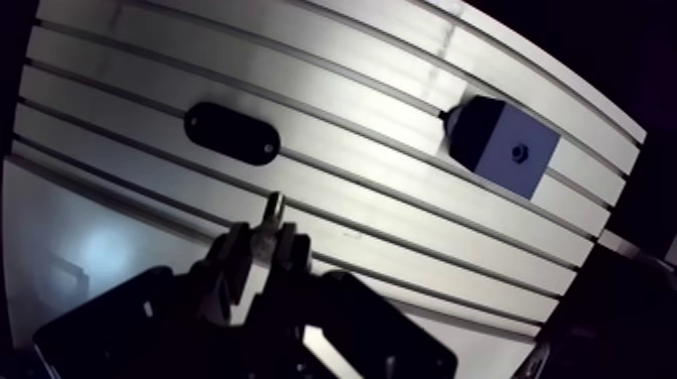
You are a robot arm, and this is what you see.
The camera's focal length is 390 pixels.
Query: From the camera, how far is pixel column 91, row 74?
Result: approx. 0.355 m
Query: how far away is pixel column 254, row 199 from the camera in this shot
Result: approx. 0.414 m
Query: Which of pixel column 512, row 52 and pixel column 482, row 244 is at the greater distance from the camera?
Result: pixel column 482, row 244
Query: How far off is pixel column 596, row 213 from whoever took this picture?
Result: approx. 0.443 m
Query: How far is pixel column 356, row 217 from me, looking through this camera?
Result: approx. 0.426 m
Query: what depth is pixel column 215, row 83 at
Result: approx. 0.370 m
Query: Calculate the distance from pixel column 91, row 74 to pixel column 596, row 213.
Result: approx. 0.661 m
